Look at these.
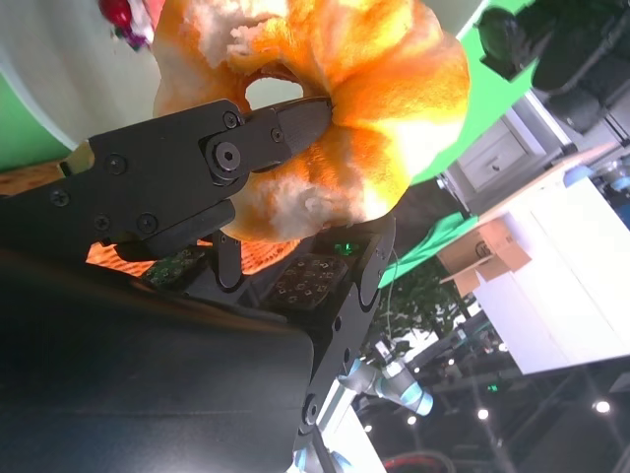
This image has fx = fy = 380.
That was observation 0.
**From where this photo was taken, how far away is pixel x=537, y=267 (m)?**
About 2.25m.

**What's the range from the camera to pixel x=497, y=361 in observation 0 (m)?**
About 5.13m.

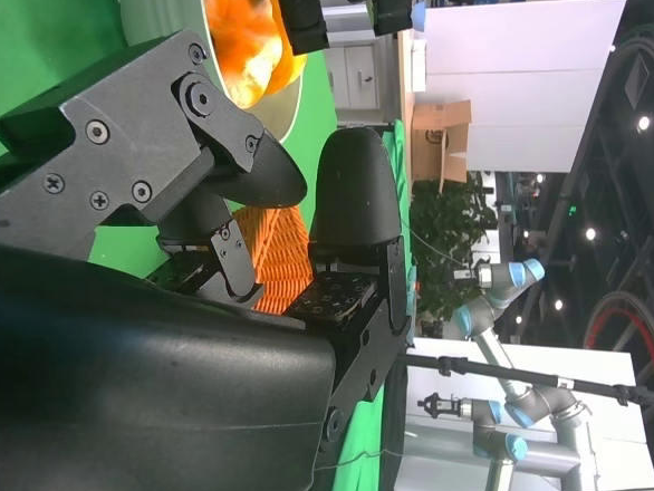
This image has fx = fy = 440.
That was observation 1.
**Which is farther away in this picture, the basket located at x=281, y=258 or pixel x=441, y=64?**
Pixel x=441, y=64.

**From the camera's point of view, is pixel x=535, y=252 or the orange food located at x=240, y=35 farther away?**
Pixel x=535, y=252.

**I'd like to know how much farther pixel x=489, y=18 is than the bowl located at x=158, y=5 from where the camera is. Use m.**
About 1.82m.

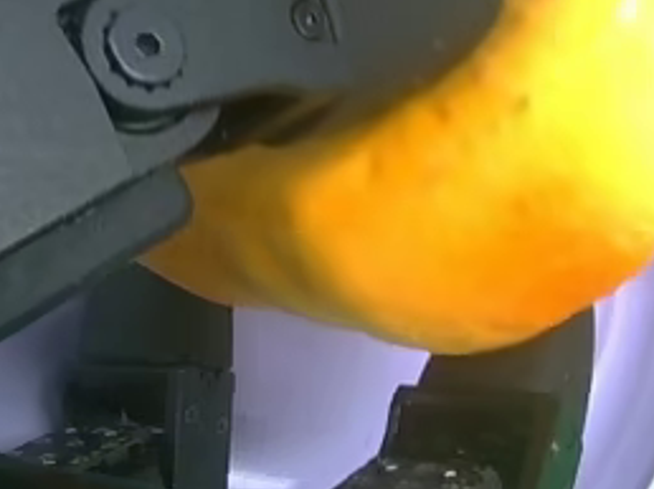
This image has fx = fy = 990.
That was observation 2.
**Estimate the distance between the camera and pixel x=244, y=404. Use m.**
About 0.18m.

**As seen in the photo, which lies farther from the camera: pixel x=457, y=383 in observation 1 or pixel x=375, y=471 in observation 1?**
Pixel x=457, y=383 in observation 1.

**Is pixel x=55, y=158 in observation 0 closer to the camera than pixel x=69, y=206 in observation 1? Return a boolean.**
False

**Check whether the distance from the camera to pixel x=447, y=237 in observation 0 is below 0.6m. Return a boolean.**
False

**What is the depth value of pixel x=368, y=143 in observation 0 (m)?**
About 0.10m.

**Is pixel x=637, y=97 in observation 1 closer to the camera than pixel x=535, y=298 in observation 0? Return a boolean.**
False

